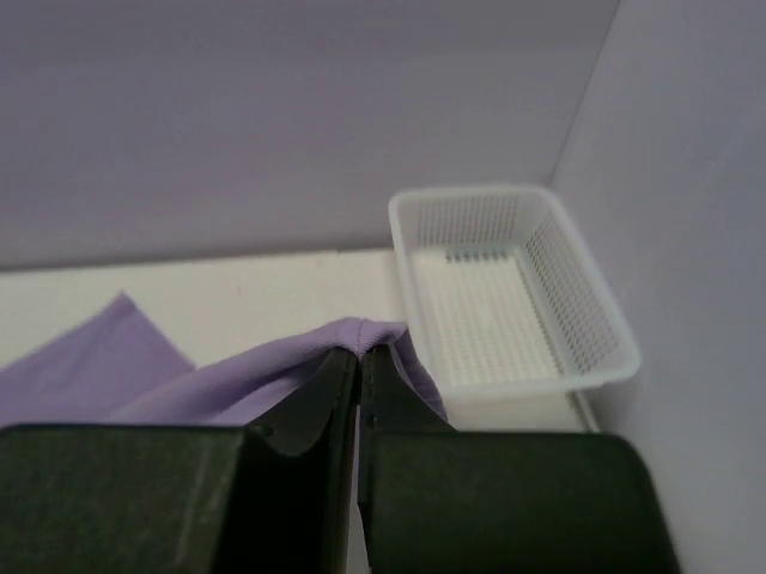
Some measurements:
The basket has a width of 0.264 m.
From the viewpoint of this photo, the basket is 0.706 m away.
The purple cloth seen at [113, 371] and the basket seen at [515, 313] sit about 0.578 m from each other.
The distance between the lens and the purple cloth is 0.636 m.
